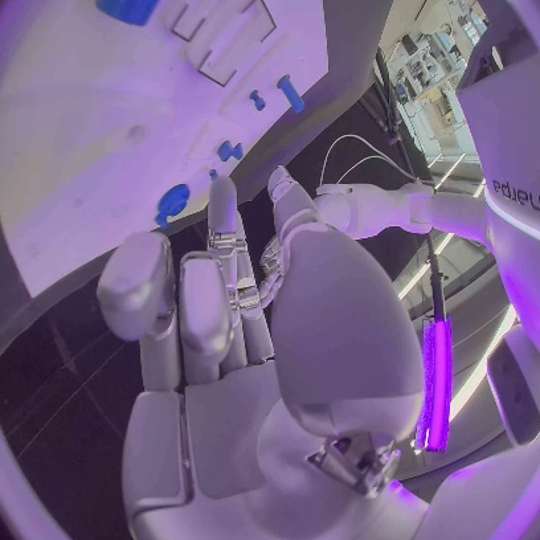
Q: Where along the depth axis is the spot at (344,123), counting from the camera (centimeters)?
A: Roughly 62.4 centimeters from the viewpoint.
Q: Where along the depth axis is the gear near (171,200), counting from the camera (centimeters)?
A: Roughly 25.0 centimeters from the viewpoint.
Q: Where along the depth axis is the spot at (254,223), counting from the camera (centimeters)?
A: Roughly 90.4 centimeters from the viewpoint.
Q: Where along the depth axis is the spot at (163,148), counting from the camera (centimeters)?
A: Roughly 16.4 centimeters from the viewpoint.
